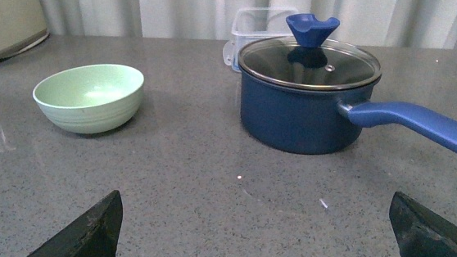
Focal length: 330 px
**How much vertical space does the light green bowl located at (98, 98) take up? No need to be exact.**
6 cm.

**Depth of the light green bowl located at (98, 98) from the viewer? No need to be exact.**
47 cm.

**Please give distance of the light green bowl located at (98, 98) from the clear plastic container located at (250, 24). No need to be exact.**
41 cm.

